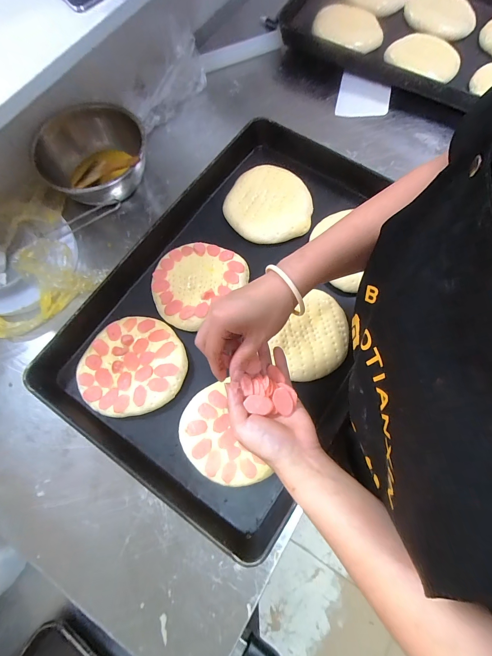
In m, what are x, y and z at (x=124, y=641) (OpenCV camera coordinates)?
(-0.147, 0.381, 0.368)

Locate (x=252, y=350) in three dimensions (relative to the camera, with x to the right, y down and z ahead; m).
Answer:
(0.006, 0.023, 0.300)

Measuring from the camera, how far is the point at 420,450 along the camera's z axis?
17.9 cm

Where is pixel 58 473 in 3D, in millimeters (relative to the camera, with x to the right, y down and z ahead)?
(-264, 205, 427)

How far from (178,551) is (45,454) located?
233mm

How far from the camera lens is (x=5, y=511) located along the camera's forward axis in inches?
16.28

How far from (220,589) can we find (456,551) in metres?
0.347

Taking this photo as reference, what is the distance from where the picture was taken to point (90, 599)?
38.1 centimetres

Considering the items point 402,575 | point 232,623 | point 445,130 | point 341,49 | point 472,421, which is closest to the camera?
point 472,421

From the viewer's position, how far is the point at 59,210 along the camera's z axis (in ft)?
1.792

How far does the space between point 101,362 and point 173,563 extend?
0.939ft

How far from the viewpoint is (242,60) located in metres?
0.688

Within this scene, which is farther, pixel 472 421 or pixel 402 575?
pixel 402 575

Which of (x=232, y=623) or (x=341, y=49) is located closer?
(x=232, y=623)

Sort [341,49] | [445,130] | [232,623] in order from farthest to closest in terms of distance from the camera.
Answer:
[341,49], [445,130], [232,623]

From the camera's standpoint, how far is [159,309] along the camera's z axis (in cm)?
48.5

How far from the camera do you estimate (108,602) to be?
37.8cm

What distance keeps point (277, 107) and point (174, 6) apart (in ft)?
0.847

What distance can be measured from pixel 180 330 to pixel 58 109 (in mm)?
433

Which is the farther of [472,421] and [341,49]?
[341,49]

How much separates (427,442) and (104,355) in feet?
1.368

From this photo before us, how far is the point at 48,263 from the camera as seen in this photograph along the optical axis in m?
0.481

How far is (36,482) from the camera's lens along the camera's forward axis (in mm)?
423
